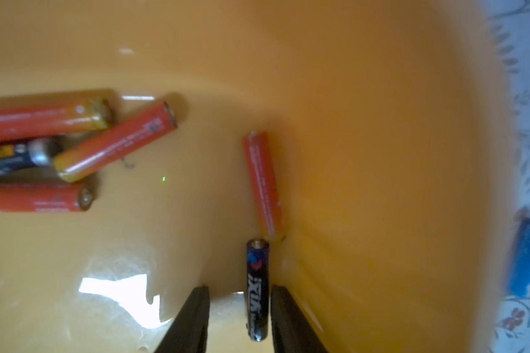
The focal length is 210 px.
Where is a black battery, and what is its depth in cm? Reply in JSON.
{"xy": [257, 289], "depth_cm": 8.9}
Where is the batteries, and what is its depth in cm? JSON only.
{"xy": [115, 142], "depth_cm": 7.4}
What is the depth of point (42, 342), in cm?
9.0
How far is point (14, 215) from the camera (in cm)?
8.1
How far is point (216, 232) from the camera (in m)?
0.095
